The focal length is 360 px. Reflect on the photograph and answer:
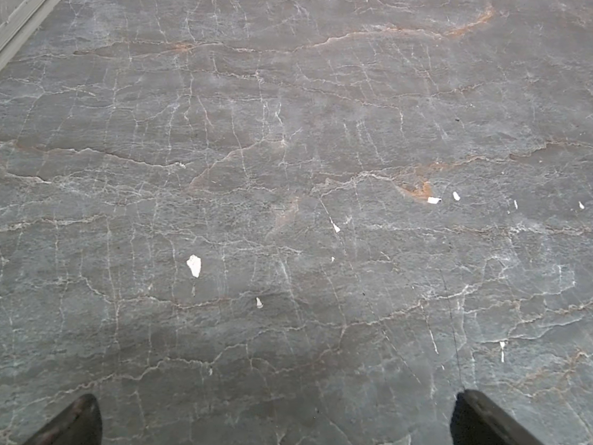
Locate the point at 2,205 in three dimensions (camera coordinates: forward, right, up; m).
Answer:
(0.165, -0.141, 0.008)

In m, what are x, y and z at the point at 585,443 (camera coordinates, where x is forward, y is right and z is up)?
(0.144, 0.111, -0.080)

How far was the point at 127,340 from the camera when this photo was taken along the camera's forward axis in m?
0.14

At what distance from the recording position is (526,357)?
0.16 metres

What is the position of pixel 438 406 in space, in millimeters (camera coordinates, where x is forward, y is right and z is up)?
(144, 55, -67)

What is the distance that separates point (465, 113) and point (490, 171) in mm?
47

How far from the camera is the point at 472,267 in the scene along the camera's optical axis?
178mm

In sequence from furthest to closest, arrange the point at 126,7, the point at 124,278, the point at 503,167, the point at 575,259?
the point at 126,7, the point at 503,167, the point at 575,259, the point at 124,278

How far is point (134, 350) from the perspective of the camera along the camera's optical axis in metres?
0.14

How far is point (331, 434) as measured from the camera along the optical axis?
0.13 metres

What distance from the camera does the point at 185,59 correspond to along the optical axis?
237 mm

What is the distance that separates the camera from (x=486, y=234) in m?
0.19

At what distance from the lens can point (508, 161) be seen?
220 millimetres

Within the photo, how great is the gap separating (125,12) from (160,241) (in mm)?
192

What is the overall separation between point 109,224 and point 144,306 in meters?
0.04

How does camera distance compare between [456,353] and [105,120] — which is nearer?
[456,353]

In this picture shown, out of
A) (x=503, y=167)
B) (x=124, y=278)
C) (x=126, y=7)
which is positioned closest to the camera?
(x=124, y=278)

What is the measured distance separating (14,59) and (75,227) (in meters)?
0.14

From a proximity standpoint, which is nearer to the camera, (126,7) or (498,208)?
(498,208)

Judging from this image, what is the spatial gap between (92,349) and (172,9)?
0.776 feet

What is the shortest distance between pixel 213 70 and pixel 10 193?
0.441 ft

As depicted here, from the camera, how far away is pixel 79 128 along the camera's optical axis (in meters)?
0.20

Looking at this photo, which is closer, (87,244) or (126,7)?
(87,244)
